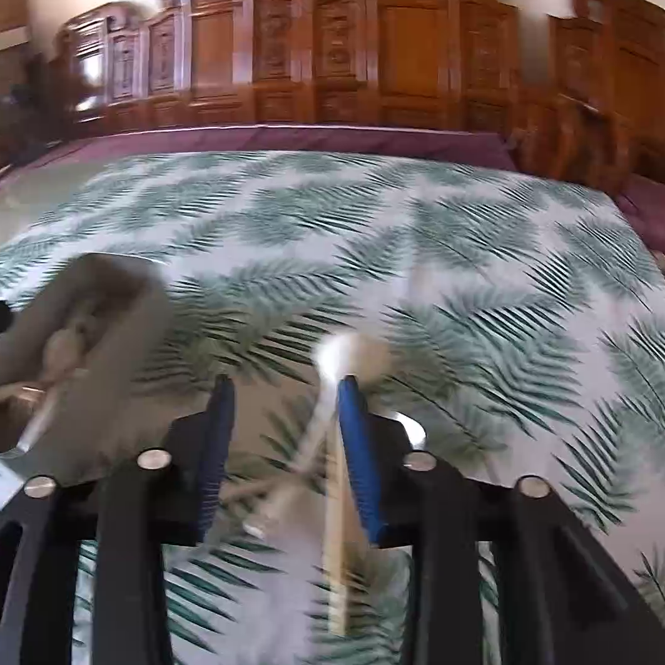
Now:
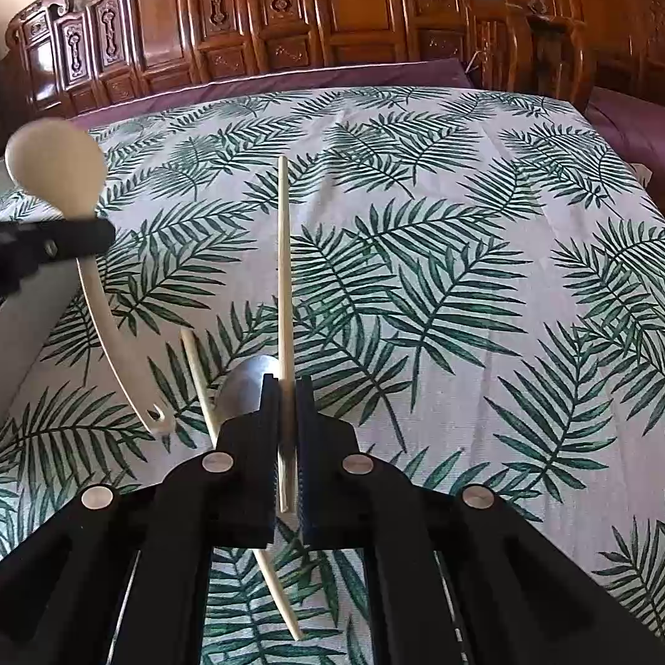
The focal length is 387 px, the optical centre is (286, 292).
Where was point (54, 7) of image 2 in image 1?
[110, 19]
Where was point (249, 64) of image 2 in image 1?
[298, 111]
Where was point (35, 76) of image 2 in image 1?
[80, 86]
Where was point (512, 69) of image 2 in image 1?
[560, 158]
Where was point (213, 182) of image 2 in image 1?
[304, 241]
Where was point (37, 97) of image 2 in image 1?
[78, 107]
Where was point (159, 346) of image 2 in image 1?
[276, 399]
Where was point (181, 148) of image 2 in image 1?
[260, 196]
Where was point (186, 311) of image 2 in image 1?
[300, 367]
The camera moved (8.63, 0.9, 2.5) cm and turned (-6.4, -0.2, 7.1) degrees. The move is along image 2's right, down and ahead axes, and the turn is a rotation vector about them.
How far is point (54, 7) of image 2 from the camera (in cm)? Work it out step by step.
Match in image 1: (110, 19)
Lens distortion: too large to triangulate
Depth by eye ~ 110.9 cm
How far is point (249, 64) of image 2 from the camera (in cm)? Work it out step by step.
Match in image 1: (298, 111)
Lens distortion: too large to triangulate
Depth by eye ~ 112.1 cm
